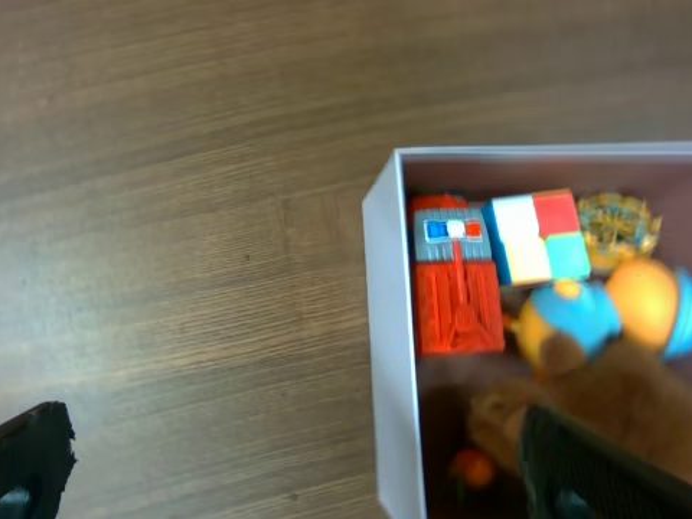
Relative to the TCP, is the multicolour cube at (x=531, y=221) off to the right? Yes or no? yes
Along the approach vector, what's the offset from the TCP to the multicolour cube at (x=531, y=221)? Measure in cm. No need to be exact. 18 cm more.
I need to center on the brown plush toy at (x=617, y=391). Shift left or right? I'm going with right.
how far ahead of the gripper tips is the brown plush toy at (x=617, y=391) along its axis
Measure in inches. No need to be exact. Approximately 4 in.
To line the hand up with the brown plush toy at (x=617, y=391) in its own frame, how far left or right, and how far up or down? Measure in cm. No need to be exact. The gripper should go 16 cm right and 9 cm down.
